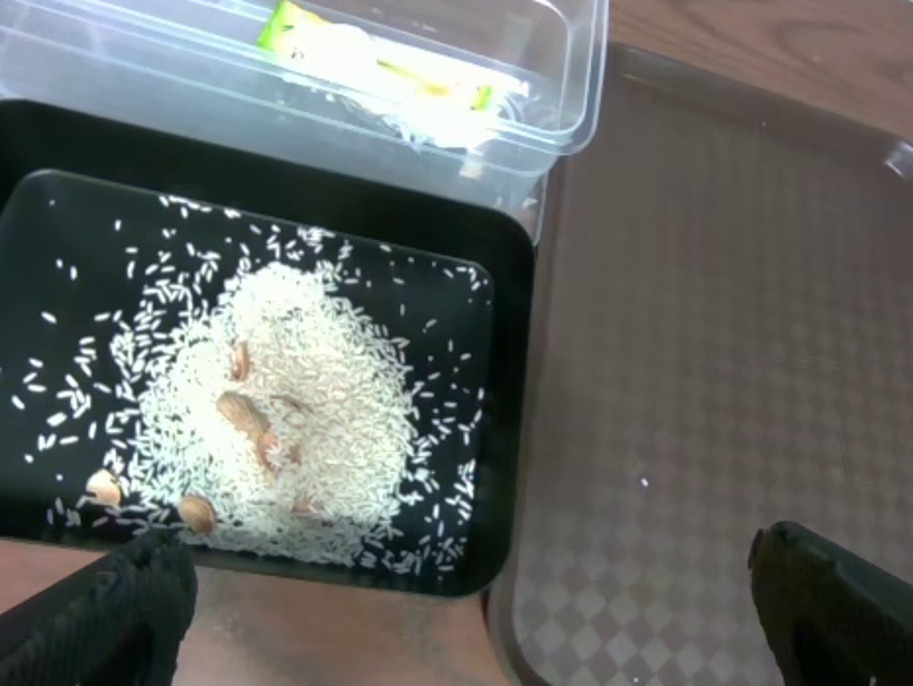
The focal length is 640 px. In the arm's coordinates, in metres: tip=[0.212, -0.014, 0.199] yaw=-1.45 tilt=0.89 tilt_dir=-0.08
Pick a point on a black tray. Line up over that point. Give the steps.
Black tray: at (34, 156)
Spot straight below the gripper: (347, 593)
Gap right in the picture ≈ -0.170 m
Gap up in the picture ≈ 0.196 m
Picture right, in the arm's axes = (cos(yaw), sin(yaw)) = (cos(-1.45), sin(-1.45)) = (0.121, -0.993)
Picture up, in the arm's axes = (-sin(yaw), cos(yaw)) = (0.993, 0.121)
Move = gap right × picture right + gap up × picture up = -0.170 × (0.121, -0.993) + 0.196 × (0.993, 0.121) = (0.174, 0.193) m
New position = tip + move = (0.212, -0.014) + (0.174, 0.193) = (0.386, 0.179) m
Length of the move = √(0.174² + 0.193²) = 0.260 m
Already lined up (within 0.02 m)? 0.260 ≥ 0.02, so no
